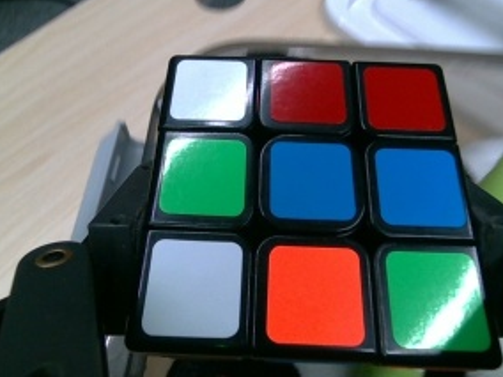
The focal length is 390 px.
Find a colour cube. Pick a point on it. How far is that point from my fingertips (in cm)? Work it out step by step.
Where the fingertips would meet: pixel (289, 190), depth: about 11.4 cm
Colour cube: pixel (310, 261), depth: about 6.9 cm
Forward = object depth - fingertip depth = 6.9 - 11.4 = -4.5 cm
Right of the fingertips: about 0.0 cm
Down from the fingertips: about 1.0 cm
Straight-line distance = sqrt(forward^2 + right^2 + down^2) = sqrt((-4.5)^2 + 0.0^2 + 1.0^2) = 4.6 cm
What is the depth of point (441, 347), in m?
0.06
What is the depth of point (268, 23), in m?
0.34
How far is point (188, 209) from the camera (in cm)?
7.4
